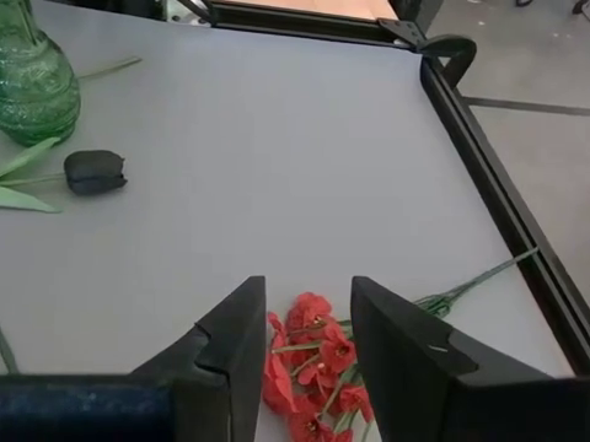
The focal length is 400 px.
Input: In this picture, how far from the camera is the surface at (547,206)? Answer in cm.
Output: About 185.2cm.
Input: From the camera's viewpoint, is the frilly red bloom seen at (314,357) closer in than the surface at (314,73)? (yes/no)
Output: Yes.
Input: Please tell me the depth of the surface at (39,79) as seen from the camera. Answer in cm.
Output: About 28.6cm.
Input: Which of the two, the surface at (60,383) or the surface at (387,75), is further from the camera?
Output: The surface at (387,75).
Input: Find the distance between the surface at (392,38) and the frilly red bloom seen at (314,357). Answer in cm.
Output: About 46.7cm.
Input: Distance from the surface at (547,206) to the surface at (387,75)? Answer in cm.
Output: About 167.9cm.
